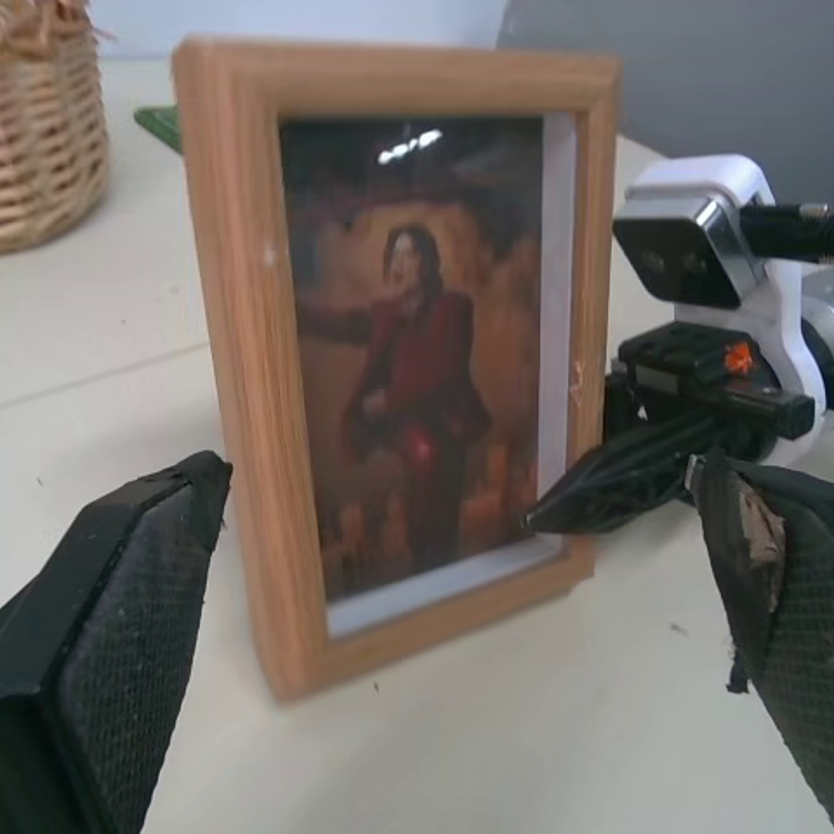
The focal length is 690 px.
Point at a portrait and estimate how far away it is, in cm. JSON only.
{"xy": [410, 212], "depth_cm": 18.0}
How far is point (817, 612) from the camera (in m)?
0.07
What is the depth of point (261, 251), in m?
0.15
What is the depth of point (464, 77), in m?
0.17
